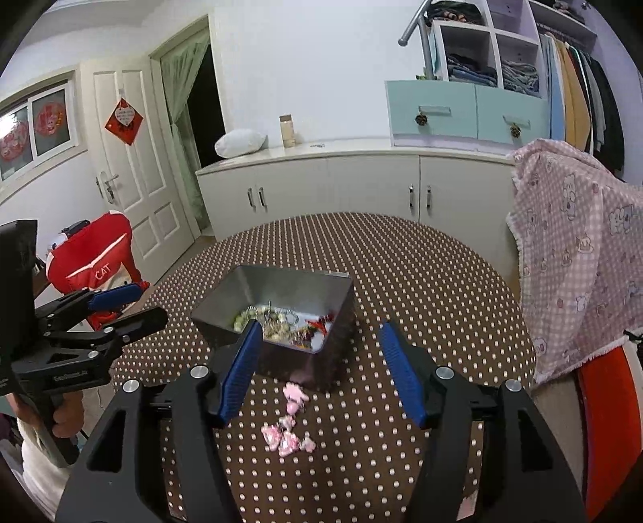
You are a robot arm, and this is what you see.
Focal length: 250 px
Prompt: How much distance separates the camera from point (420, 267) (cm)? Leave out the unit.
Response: 33.3

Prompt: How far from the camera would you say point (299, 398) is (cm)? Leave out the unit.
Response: 19.2

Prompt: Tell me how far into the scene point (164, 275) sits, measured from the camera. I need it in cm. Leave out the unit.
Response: 183.3

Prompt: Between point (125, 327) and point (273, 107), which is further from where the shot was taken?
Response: point (273, 107)

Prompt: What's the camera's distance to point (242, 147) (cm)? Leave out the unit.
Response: 133.0

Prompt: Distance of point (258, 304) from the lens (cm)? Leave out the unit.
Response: 30.8

